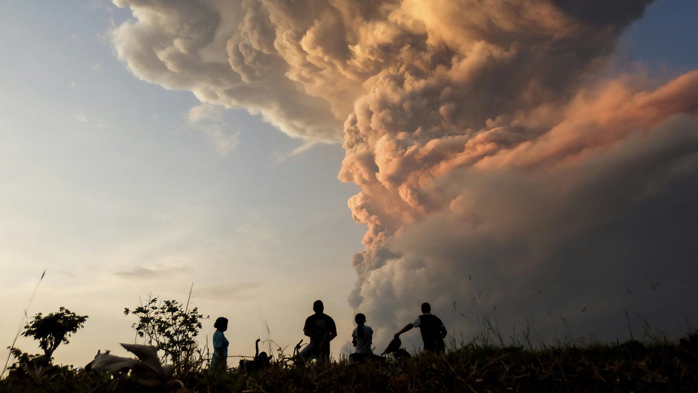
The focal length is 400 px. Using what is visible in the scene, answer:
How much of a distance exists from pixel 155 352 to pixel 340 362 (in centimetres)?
201

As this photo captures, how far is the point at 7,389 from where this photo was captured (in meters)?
2.71

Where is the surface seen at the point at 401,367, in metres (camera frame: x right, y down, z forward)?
(0.56, 1.83, 4.30)

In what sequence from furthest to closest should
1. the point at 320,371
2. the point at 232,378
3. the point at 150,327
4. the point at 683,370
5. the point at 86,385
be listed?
the point at 150,327 > the point at 683,370 > the point at 320,371 > the point at 232,378 > the point at 86,385

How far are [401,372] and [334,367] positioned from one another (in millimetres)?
677

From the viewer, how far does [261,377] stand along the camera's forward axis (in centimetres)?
343

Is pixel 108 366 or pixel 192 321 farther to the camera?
pixel 192 321

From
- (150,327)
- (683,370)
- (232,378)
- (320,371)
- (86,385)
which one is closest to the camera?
(86,385)

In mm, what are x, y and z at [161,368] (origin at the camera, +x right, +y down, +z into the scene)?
(-1330, 1219, 2869)

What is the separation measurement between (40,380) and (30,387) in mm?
62

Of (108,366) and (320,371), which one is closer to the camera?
(108,366)

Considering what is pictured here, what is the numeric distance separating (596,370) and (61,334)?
32.9 m

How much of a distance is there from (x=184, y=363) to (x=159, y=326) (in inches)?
641

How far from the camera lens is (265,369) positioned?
11.9ft

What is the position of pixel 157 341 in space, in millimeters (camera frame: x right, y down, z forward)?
(-7518, 5687, 15875)

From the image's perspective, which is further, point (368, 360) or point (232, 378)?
point (368, 360)

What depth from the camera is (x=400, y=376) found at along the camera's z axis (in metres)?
3.90

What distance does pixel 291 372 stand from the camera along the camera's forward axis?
374cm

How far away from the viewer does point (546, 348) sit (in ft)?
18.6

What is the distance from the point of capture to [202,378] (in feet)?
10.2

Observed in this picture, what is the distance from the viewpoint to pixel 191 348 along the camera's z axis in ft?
10.7

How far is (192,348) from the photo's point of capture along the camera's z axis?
325 cm

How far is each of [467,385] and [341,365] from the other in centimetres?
128
